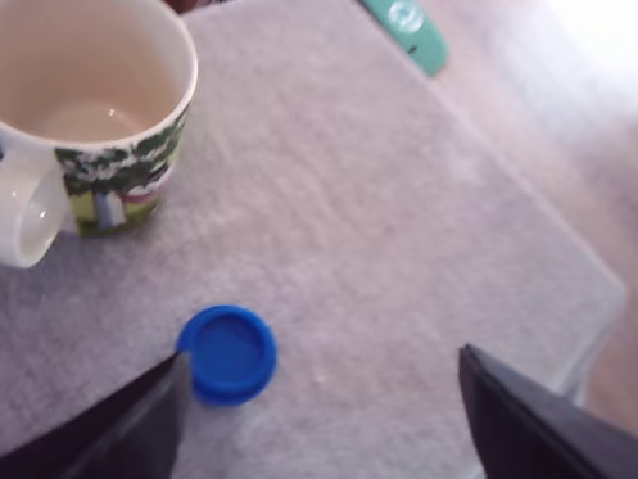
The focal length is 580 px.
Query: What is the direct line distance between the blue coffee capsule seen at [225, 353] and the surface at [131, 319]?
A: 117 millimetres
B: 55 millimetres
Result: B
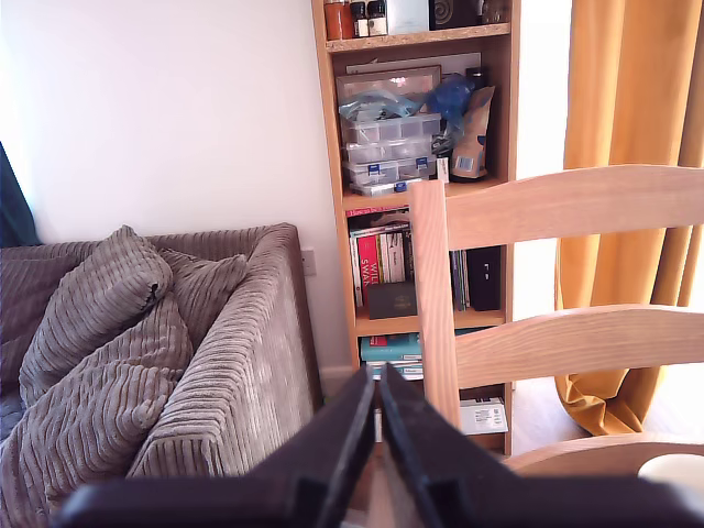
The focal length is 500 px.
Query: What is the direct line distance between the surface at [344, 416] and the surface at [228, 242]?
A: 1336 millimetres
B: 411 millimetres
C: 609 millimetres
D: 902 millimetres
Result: A
